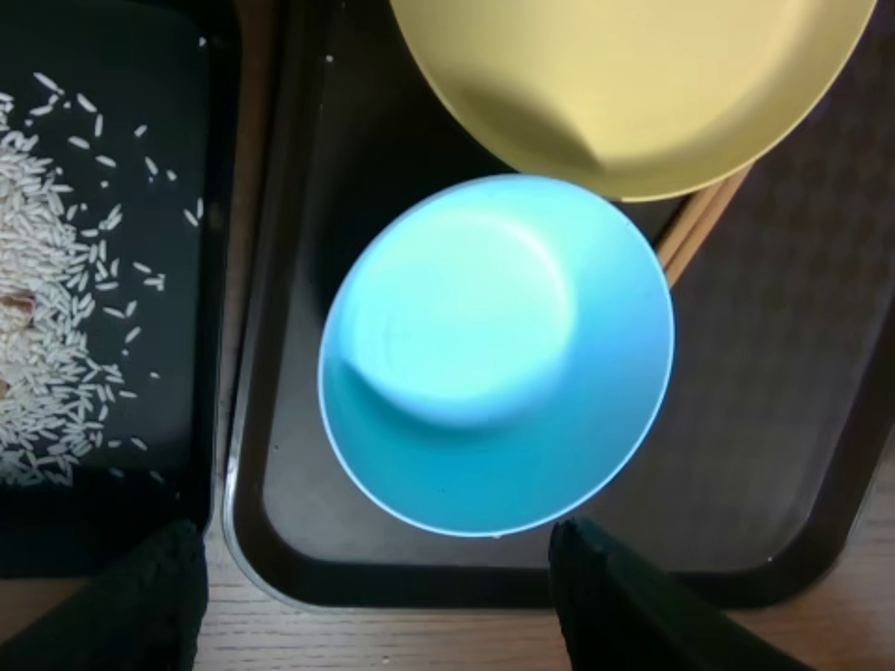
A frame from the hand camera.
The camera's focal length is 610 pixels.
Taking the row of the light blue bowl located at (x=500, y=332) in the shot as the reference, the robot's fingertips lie below it.
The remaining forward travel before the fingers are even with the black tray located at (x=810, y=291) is 18 cm.
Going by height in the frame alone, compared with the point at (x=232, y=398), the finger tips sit lower.
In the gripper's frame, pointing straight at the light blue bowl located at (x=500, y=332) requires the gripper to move down.
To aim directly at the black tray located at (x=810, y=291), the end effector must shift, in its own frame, down.
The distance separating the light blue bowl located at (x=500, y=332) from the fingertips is 15 cm.
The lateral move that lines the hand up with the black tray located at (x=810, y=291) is 19 cm to the right.
